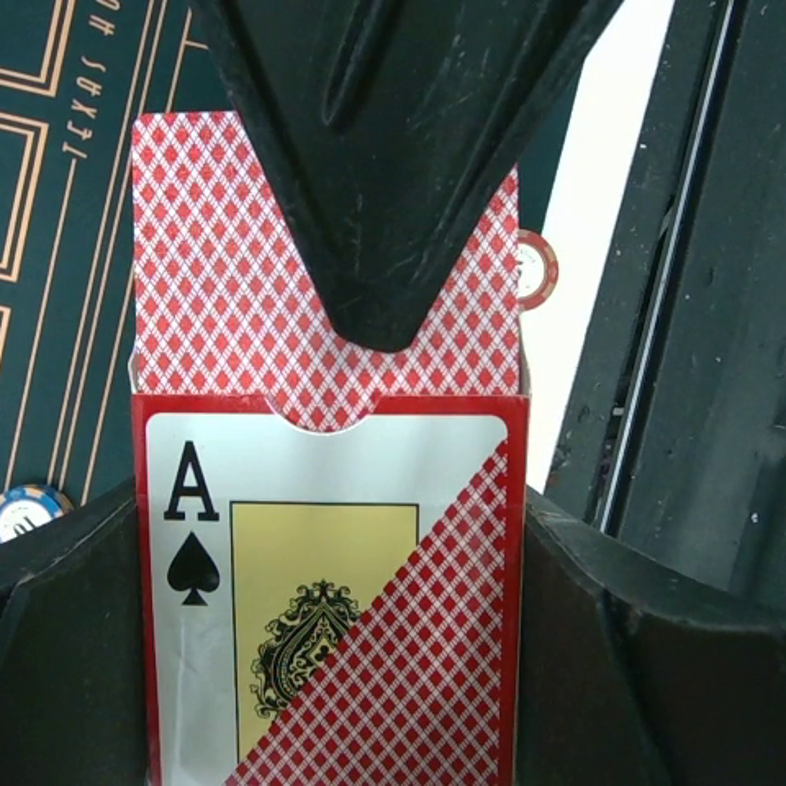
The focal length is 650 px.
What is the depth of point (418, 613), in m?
0.106
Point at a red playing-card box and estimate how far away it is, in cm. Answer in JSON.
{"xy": [411, 703], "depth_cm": 10.7}
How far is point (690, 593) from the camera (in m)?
0.076
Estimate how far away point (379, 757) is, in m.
0.108
